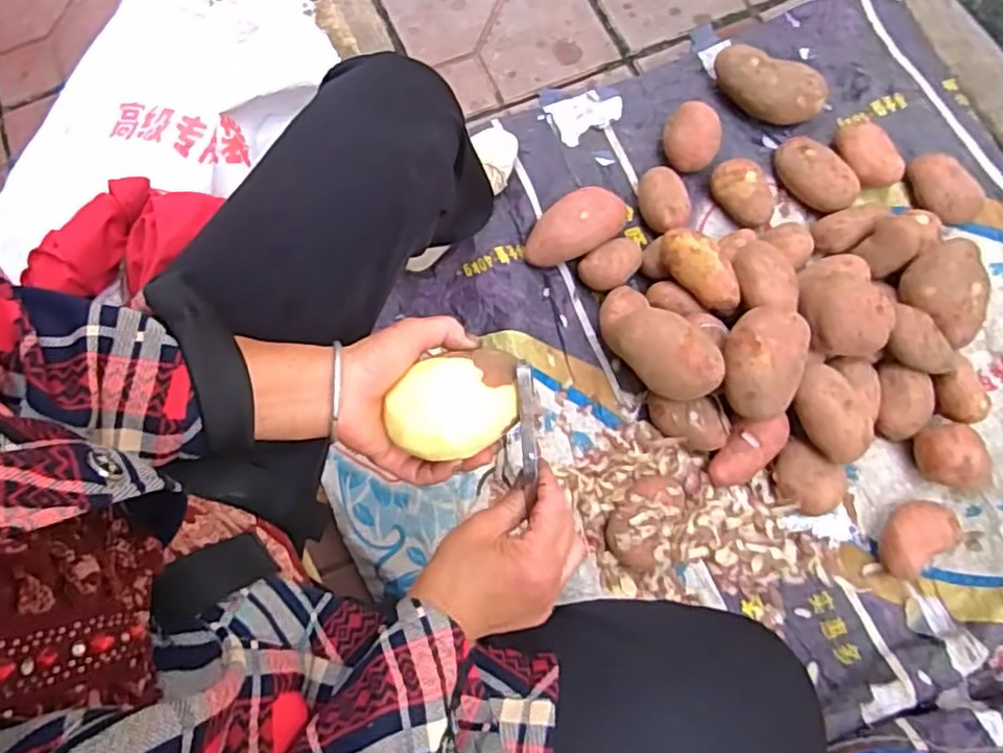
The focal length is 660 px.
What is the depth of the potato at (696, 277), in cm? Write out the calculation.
Edges: (663, 235), (738, 309)
True span ≈ 12.8 cm
Apparent span = √((738 - 663)² + (309 - 235)²) = 105 px
Depth = focal length · true span / apparent span = 660 · 12.8 / 105 = 80.5 cm
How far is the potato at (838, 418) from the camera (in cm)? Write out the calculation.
Edges: (803, 373), (870, 446)
True span ≈ 11.1 cm
Apparent span = √((870 - 803)² + (446 - 373)²) = 99 px
Depth = focal length · true span / apparent span = 660 · 11.1 / 99 = 74.0 cm
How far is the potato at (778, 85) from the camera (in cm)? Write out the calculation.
Edges: (713, 66), (827, 103)
True span ≈ 16.4 cm
Apparent span = √((827 - 713)² + (103 - 66)²) = 120 px
Depth = focal length · true span / apparent span = 660 · 16.4 / 120 = 90.2 cm
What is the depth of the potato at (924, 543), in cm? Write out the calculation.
Edges: (881, 564), (951, 510)
True span ≈ 9.8 cm
Apparent span = √((951 - 881)² + (564 - 510)²) = 88 px
Depth = focal length · true span / apparent span = 660 · 9.8 / 88 = 73.5 cm
